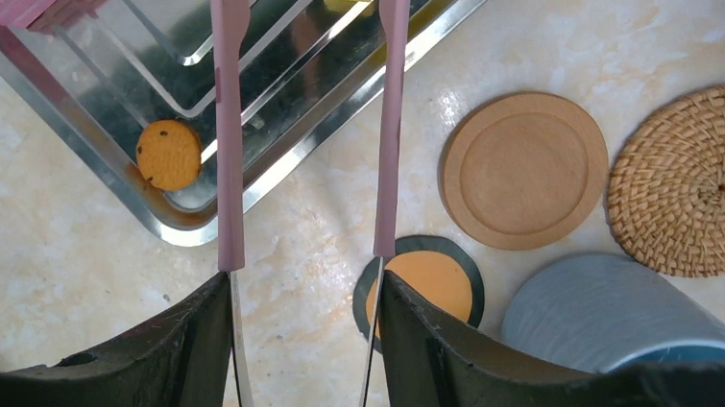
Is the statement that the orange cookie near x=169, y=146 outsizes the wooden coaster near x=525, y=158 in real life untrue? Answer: yes
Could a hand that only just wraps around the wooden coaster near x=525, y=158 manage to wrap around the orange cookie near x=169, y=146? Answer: yes
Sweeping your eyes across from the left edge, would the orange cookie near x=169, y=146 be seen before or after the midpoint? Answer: before
